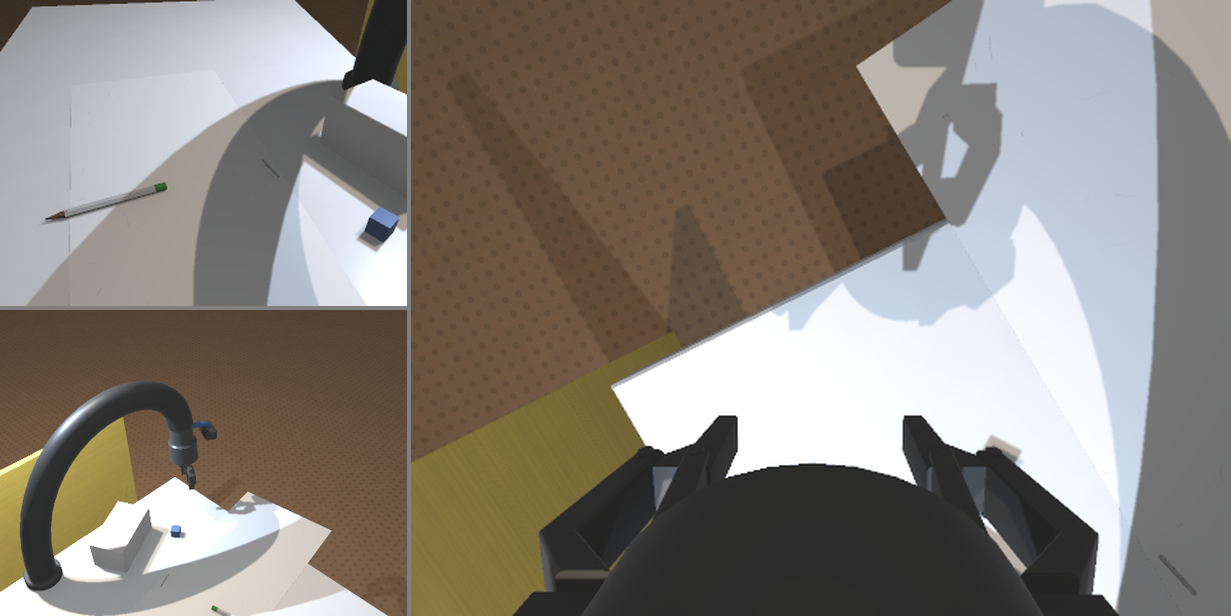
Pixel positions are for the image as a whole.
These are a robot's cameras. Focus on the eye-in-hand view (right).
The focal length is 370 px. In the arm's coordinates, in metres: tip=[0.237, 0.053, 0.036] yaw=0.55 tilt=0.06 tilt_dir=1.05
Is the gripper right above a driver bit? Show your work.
Driver bit: at (1176, 575)
Where the gripper would land: (815, 373)
Offset right in the picture ≈ 0.238 m
Offset up in the picture ≈ -0.138 m
Picture right, in the arm's axes = (cos(yaw), sin(yaw)) = (cos(0.55), sin(0.55)) = (0.853, 0.523)
Picture up, in the arm's axes = (-sin(yaw), cos(yaw)) = (-0.523, 0.853)
Move = offset right * picture right + offset up * picture up = 0.238 * (0.853, 0.523) + (-0.138) * (-0.523, 0.853) = (0.275, 0.007) m
Target = tip + move = (0.237, 0.053) + (0.275, 0.007) = (0.512, 0.060) m
Distance to move = sqrt(0.275^2 + 0.007^2) = 0.275 m
Lined up (within 0.02 m)? 0.275 >= 0.02, so no
